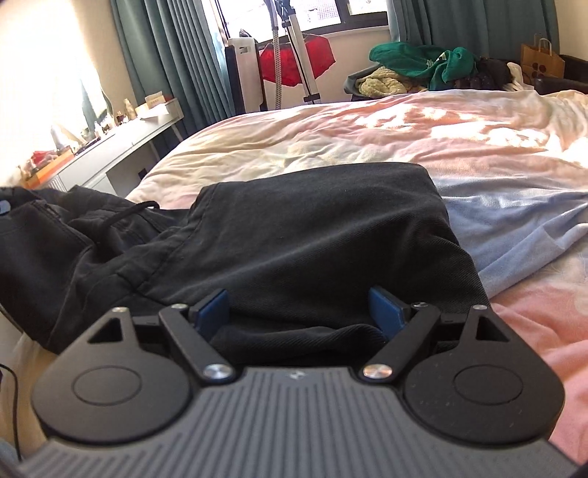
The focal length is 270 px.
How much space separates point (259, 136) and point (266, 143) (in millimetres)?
37

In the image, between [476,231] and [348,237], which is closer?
[348,237]

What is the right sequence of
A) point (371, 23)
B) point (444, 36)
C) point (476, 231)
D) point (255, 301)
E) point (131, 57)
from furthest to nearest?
point (131, 57), point (371, 23), point (444, 36), point (476, 231), point (255, 301)

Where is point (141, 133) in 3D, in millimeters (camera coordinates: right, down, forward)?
(-925, -555, 1343)

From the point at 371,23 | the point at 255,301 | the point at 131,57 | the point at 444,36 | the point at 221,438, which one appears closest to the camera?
the point at 221,438

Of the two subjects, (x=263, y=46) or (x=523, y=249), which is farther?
(x=263, y=46)

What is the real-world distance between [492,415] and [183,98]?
2.120 meters

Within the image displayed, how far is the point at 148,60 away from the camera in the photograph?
1.515 meters

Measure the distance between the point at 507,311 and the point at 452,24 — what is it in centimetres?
176.7

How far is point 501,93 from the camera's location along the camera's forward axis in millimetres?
460

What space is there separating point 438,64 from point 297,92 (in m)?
0.781

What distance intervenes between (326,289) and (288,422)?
0.386 feet

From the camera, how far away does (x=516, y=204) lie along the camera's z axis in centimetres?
23.6

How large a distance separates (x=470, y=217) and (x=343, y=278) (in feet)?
0.587

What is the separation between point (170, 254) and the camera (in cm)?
21.5

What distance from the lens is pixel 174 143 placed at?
1.879m

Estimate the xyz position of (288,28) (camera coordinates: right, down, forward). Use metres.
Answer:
(-0.048, -0.894, 0.985)

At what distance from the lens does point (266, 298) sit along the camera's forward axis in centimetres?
16.0

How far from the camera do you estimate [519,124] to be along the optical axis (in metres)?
0.387

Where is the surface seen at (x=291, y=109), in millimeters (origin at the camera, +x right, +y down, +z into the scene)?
(-17, -283, 611)

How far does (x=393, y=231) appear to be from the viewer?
166 mm

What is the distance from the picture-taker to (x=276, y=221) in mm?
231

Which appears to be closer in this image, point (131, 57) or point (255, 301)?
point (255, 301)
